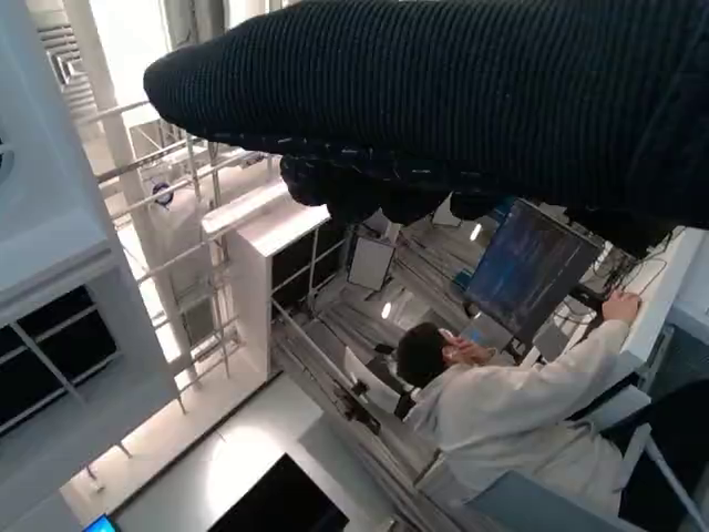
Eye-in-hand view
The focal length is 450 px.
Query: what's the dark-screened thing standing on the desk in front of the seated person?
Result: It's a computer monitor.
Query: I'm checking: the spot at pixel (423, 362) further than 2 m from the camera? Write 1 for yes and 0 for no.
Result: 0
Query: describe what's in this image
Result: A tilted view of an indoor workspace with white structures and railings, a person in a light top sitting at a desk with a monitor, and a large dark ribbed shape across the top.
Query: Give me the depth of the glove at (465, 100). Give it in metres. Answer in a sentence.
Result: The glove at (465, 100) sits about 0.062 m away.
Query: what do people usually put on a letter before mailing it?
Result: A postage stamp
